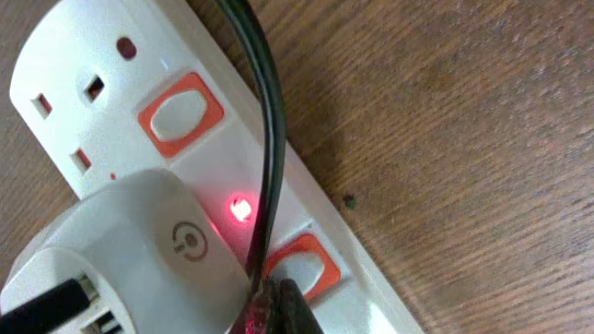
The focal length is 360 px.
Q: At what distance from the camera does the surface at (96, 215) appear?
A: Somewhere near 7.9 centimetres.
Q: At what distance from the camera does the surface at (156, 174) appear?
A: Somewhere near 9.0 centimetres.
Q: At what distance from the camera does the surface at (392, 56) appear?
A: Somewhere near 10.5 centimetres.
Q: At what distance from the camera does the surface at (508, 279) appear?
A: Somewhere near 10.9 centimetres.
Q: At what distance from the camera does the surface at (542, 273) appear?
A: Somewhere near 10.6 centimetres.
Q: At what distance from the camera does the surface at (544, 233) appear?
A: Somewhere near 10.3 centimetres.
